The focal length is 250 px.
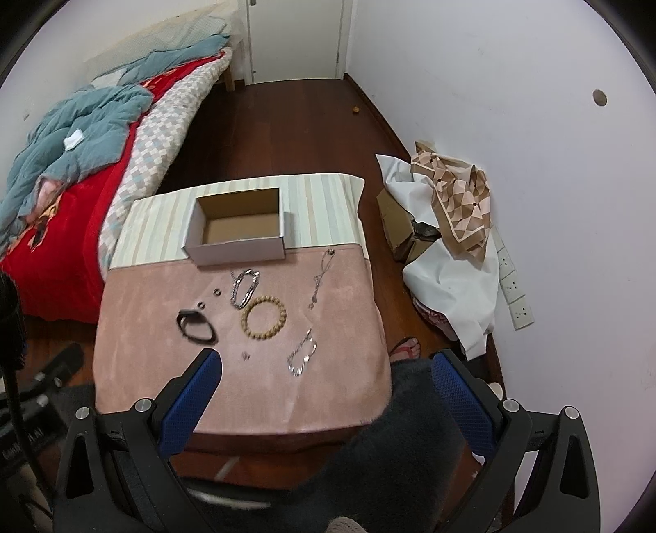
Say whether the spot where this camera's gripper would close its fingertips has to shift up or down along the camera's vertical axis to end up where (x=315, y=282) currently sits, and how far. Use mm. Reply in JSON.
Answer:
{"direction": "up", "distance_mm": 29}

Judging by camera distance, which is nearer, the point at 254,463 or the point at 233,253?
the point at 233,253

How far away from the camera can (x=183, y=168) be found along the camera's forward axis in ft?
3.95

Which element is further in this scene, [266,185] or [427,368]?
[266,185]

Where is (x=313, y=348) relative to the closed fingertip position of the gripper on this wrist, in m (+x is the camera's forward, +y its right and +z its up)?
(0.269, -0.022, -0.076)

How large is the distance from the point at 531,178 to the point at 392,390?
2.279 feet

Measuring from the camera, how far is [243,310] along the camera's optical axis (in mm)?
419

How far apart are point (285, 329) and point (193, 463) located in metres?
0.72

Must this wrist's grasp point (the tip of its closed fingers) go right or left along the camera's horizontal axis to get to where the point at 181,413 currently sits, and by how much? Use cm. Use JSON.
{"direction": "left", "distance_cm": 5.1}

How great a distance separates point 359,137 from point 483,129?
905 mm

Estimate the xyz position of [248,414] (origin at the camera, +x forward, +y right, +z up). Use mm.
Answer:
(342, -121, -213)

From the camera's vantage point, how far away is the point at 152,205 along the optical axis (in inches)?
20.19

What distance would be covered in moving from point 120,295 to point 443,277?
915 mm

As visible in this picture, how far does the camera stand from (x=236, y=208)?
0.48 m

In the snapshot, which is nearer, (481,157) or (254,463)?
(254,463)

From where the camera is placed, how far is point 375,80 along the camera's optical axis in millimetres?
1361

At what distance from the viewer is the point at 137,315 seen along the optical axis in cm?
39.2

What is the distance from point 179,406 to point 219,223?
0.49m

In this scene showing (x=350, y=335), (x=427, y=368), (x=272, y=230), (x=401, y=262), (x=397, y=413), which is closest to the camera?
(x=397, y=413)

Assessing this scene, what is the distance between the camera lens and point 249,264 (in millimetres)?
458

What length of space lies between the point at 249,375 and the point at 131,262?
37.1 centimetres

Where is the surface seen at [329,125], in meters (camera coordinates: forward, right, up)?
(1.448, 0.022, 1.010)

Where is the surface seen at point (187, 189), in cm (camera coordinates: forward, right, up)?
(53.9, -34.7, 22.3)

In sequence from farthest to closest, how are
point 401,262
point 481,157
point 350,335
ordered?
1. point 401,262
2. point 481,157
3. point 350,335

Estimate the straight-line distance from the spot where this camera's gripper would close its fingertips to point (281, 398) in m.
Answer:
0.28

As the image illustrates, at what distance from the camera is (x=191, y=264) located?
1.478ft

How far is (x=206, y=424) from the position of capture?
0.32 m
